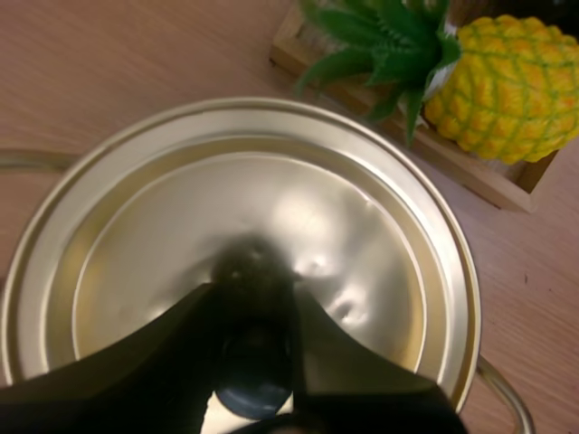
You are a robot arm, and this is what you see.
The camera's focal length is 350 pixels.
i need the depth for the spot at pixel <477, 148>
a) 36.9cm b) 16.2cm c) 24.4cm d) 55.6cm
b
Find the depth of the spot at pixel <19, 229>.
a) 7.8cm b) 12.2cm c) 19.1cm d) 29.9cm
c
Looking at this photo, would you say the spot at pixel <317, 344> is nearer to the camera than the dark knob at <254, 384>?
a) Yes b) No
a
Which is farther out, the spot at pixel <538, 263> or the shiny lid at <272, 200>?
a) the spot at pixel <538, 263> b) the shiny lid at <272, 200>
a
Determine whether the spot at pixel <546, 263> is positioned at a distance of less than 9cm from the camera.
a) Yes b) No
b
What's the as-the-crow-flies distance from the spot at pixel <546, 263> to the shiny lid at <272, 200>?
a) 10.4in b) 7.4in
b
